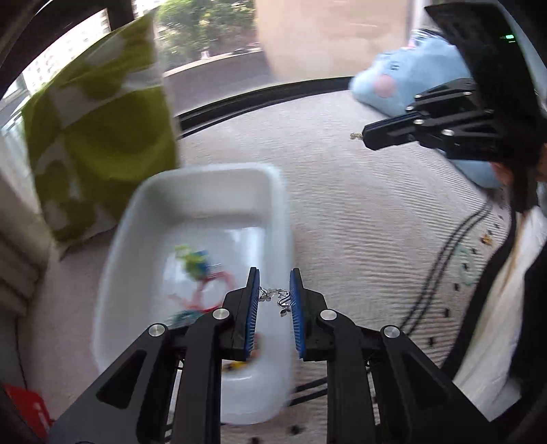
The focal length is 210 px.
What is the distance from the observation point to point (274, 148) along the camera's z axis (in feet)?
1.287

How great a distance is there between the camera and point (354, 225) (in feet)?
0.935

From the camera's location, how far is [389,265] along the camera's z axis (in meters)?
0.246

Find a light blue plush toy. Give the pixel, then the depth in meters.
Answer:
[410,74], 0.335 meters

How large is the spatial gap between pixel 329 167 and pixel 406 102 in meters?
0.307

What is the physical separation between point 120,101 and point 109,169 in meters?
0.108

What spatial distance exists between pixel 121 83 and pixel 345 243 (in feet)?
1.364

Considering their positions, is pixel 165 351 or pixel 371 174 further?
pixel 371 174

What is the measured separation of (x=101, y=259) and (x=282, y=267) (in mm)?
320

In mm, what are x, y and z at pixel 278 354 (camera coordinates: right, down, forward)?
(5, 107, 147)

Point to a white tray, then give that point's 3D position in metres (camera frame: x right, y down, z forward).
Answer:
(274,191), at (0.001, -0.035, 0.239)

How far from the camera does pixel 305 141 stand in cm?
40.2

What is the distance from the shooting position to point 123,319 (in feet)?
0.592

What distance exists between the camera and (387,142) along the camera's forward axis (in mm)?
135

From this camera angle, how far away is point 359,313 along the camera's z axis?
0.710 ft

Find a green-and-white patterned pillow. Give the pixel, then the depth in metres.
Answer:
(103,137), 0.224 metres

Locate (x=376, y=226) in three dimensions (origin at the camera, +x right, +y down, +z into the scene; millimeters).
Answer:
(151, 6, 281)

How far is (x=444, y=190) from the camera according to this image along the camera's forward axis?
12.47 inches

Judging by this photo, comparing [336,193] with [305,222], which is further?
[336,193]

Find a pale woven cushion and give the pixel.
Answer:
[359, 211]

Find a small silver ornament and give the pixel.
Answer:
(275, 298)

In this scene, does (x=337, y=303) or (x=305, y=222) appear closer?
(x=337, y=303)
